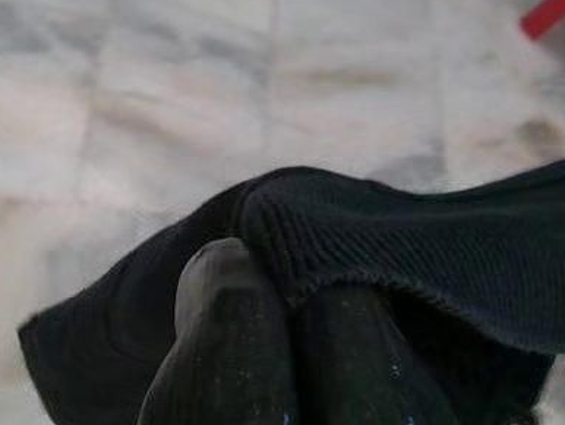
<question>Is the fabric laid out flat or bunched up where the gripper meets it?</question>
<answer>Bunched up</answer>
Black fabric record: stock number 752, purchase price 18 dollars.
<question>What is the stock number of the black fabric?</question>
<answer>752</answer>
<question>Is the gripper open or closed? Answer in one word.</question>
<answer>Closed</answer>
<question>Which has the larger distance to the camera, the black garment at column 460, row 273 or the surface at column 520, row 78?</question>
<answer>the surface at column 520, row 78</answer>
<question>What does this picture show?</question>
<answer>Two dark gripper fingers are at a black ribbed piece of fabric above a pale marble-like tiled surface.</answer>
